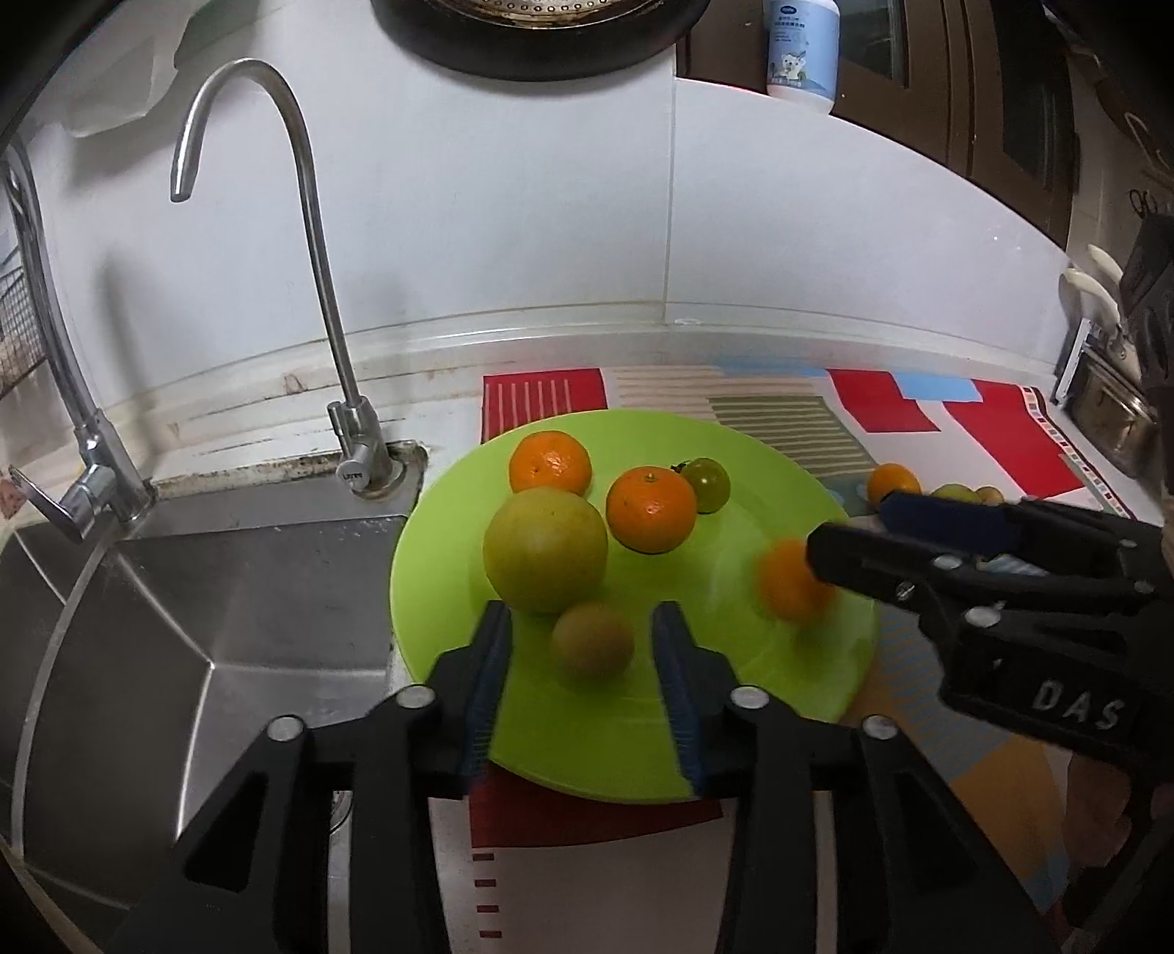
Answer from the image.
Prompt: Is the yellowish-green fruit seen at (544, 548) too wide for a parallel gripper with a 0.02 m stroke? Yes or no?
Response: yes

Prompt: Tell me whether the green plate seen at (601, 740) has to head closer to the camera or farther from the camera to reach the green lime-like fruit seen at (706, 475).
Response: farther

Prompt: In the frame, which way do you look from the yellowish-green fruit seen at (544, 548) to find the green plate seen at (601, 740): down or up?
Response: down

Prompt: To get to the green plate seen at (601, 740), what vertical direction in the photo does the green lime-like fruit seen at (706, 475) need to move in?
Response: down

